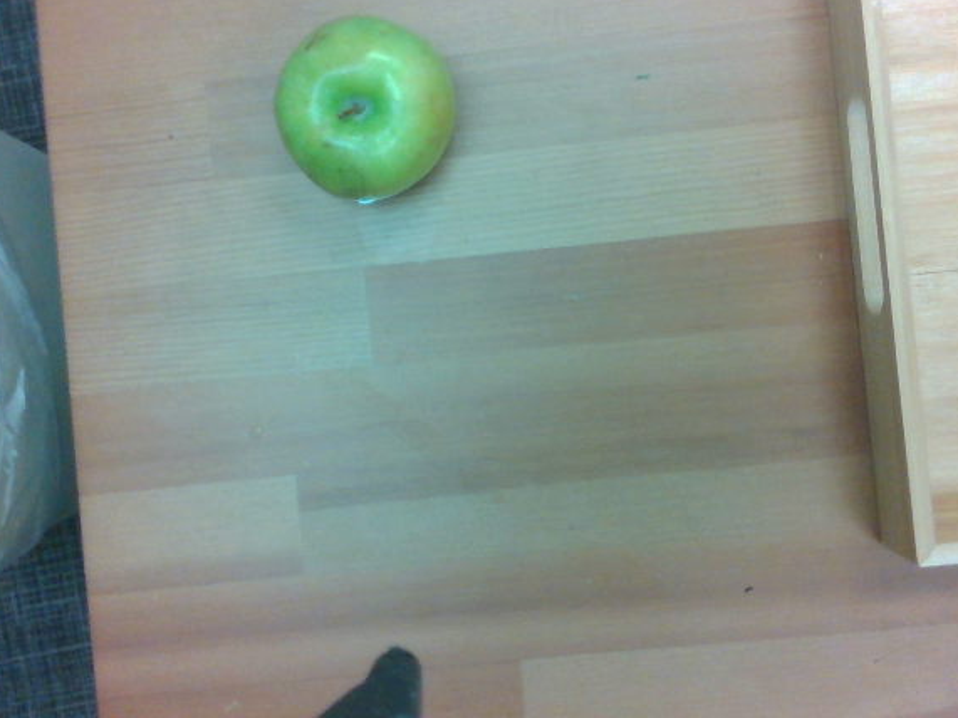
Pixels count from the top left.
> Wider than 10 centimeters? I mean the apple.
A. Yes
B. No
B
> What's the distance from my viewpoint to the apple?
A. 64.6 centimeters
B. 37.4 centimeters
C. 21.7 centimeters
B
